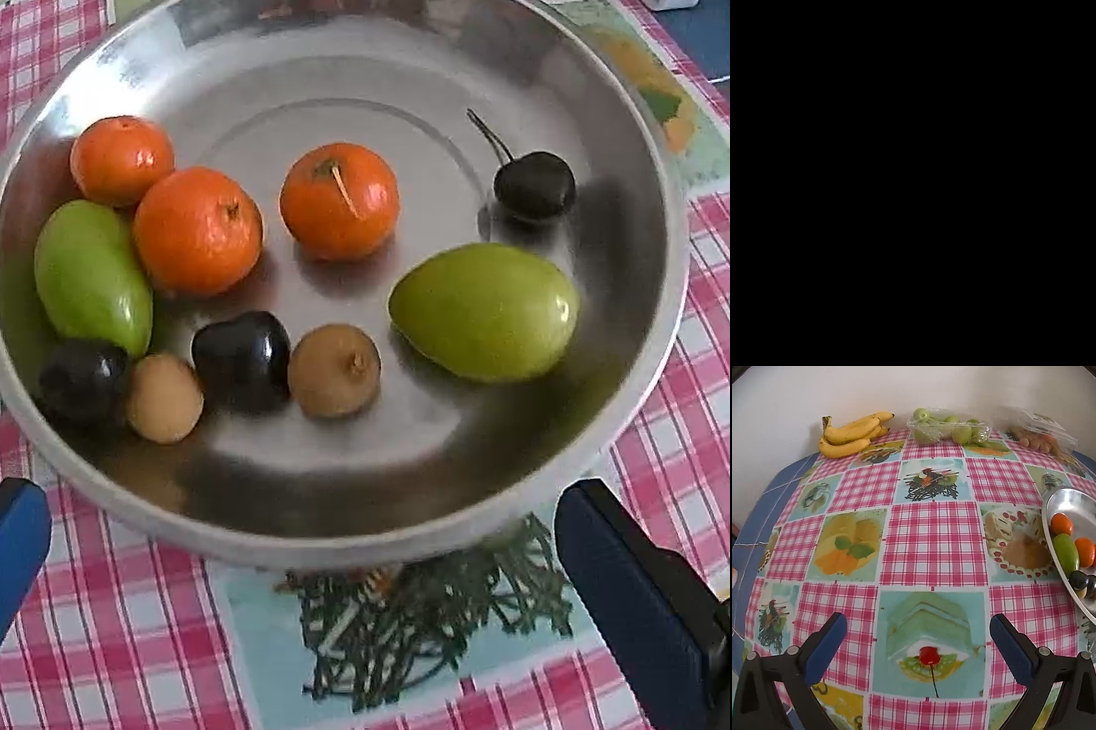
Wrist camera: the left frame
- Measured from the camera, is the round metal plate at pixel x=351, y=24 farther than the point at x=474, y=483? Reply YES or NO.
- YES
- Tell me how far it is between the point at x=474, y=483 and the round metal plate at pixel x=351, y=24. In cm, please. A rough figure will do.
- From the point at x=474, y=483 to the round metal plate at pixel x=351, y=24 it is 19 centimetres.
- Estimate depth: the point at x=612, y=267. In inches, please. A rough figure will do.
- The z-distance from the camera to the point at x=612, y=267 is 7 inches.
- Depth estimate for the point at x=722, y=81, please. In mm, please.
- Along the camera's viewing axis, the point at x=722, y=81 is 224 millimetres out.
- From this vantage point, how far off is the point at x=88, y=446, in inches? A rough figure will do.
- The camera is separated from the point at x=88, y=446 by 6 inches.
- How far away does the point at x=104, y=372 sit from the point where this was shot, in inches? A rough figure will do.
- The camera sees the point at x=104, y=372 at a depth of 6 inches.
